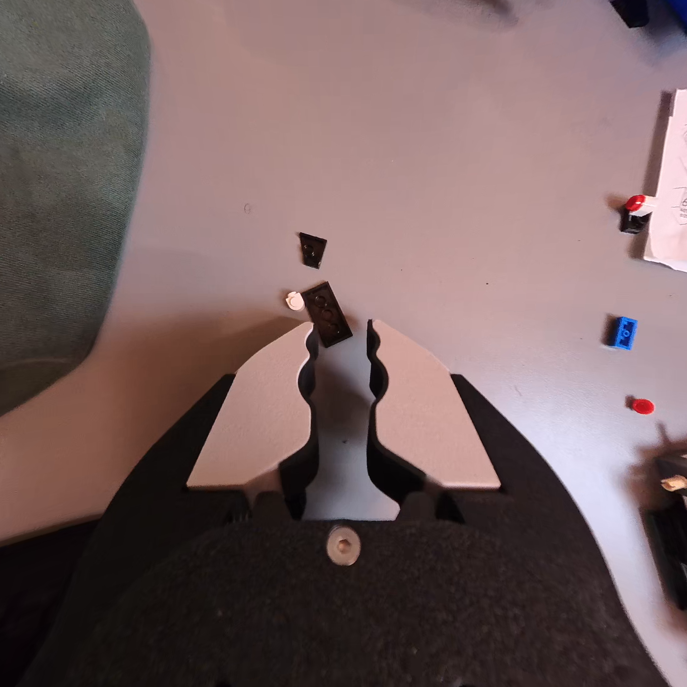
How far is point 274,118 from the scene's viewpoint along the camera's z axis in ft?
0.52

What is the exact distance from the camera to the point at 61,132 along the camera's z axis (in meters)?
0.13

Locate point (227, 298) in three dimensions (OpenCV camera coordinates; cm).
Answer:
(-6.3, -2.4, 15.5)

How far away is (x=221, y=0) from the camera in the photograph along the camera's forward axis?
16.3 centimetres

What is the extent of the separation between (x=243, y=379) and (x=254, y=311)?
7.1 centimetres

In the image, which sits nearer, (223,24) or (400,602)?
(400,602)

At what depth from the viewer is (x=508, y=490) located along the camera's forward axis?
0.06m

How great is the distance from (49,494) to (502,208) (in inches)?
11.17

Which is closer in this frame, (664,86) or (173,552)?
(173,552)

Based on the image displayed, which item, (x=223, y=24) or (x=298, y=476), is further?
(x=223, y=24)

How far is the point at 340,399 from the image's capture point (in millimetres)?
153

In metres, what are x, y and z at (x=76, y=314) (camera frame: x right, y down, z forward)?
(-0.131, -0.014, 0.141)

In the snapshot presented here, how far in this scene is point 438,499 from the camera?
63mm

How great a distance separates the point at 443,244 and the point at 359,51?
0.12 meters

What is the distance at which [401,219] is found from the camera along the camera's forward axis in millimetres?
157

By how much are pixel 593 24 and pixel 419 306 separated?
187 mm

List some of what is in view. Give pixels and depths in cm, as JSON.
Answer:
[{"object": "blue brick", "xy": [623, 332], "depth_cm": 14.8}, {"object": "black wedge plate", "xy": [313, 249], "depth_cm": 15.4}, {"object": "black rectangular plate", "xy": [327, 314], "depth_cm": 15.4}, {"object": "red round stud", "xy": [642, 406], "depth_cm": 14.7}, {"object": "dark partly built block", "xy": [669, 513], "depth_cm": 14.3}]

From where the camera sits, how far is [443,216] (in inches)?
6.17
